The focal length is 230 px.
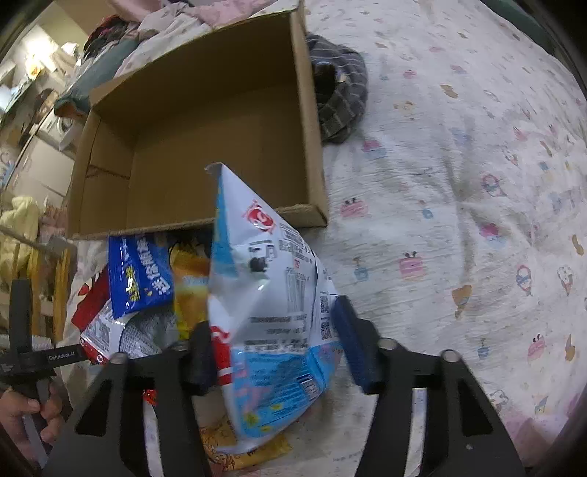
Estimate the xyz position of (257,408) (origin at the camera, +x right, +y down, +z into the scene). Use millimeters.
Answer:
(-11, 66, 73)

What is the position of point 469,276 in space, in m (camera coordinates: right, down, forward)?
(0.141, 0.024, 0.129)

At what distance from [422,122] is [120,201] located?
0.389 m

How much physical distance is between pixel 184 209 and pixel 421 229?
236 mm

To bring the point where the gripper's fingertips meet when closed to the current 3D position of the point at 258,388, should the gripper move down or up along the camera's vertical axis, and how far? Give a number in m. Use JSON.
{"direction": "down", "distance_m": 0.019}

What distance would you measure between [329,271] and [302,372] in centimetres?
9.3

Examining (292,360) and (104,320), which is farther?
(104,320)

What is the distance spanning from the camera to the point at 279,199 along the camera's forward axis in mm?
205

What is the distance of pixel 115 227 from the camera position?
0.805ft

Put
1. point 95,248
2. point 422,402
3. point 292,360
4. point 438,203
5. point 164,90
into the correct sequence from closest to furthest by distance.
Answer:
point 292,360 → point 422,402 → point 438,203 → point 164,90 → point 95,248

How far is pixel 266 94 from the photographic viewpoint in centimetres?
22.0

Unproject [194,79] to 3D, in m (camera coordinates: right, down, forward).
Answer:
(-0.101, -0.185, 0.190)

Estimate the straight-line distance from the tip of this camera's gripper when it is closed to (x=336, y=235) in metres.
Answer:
0.079

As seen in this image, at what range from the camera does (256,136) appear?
21.8cm

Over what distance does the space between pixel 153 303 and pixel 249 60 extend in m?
0.236

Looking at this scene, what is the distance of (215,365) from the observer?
75mm

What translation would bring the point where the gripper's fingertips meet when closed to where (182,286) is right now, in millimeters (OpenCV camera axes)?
(-65, -10, 2)

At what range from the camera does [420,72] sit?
0.192 metres

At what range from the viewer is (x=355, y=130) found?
20.8cm

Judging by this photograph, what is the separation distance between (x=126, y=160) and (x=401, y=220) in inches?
14.10

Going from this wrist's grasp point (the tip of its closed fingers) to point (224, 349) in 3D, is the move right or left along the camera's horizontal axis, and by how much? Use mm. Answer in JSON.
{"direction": "left", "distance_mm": 22}

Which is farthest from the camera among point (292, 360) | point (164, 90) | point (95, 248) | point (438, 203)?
point (95, 248)

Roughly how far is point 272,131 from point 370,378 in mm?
225

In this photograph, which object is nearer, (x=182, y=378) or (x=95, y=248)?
(x=182, y=378)

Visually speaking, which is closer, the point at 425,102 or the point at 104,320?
the point at 104,320

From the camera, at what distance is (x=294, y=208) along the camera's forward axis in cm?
10.7

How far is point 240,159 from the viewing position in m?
0.220
